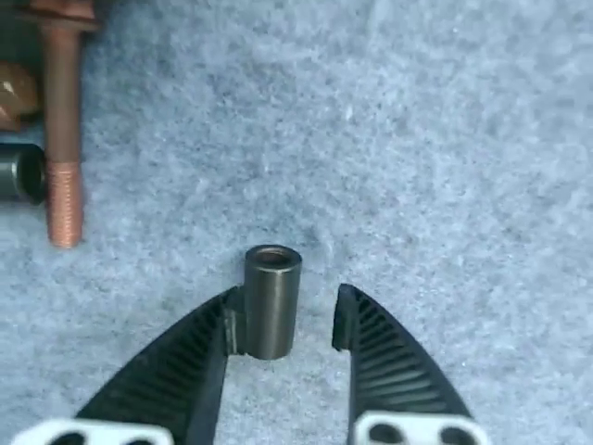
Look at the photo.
* **sensor-to-point (526, 118) distance:** 12.9 centimeters
* **the copper bolt @ (63, 130) distance from viewpoint:** 12.2 centimeters
* **which farther point (98, 176) or point (467, 349):** point (467, 349)
* **point (460, 333) depth estimate:** 15.7 centimeters
